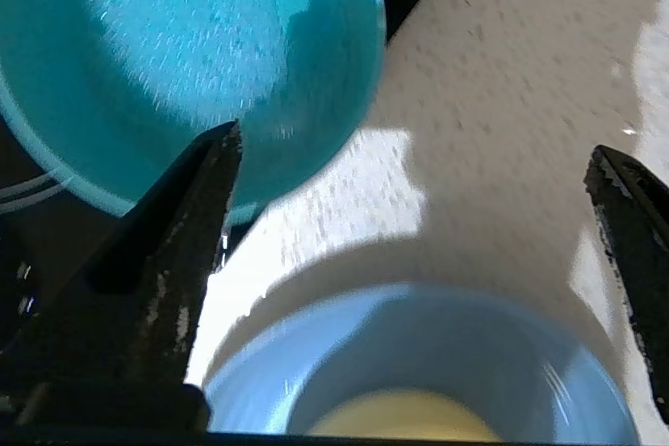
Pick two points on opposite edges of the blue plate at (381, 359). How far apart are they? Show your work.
True span ≈ 15.1 cm
Opposite edges: (236, 355), (602, 367)
Span in the image = √((602 − 236)² + (367 − 355)²) = 366 px
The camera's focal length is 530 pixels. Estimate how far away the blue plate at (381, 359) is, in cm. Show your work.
Distance = focal length × true span / span in the image = 530 × 15.1 / 366 = 21.9 cm
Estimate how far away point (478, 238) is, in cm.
21.9
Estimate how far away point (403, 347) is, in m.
0.222
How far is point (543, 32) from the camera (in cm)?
21.1
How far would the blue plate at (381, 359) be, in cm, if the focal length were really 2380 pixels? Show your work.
Distance = focal length × true span / span in the image = 2380 × 15.1 / 366 = 98.2 cm
